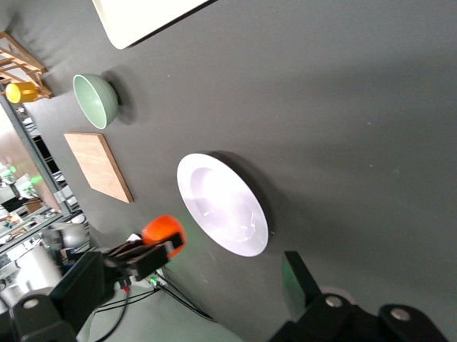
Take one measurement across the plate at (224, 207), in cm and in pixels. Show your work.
Actual size ≈ 21.7 cm
Edge pixels: (185, 157), (261, 252)
Size in pixels = √((261 − 185)² + (252 − 157)²) = 122 px
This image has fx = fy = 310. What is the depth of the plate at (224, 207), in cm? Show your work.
Depth = focal length × actual size ÷ size in pixels = 310 × 21.7 ÷ 122 = 55.1 cm
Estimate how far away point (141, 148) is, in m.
0.755
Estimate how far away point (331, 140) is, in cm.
37.5
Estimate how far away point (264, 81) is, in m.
0.403
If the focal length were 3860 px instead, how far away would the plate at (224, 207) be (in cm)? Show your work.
Depth = focal length × actual size ÷ size in pixels = 3860 × 21.7 ÷ 122 = 686.6 cm
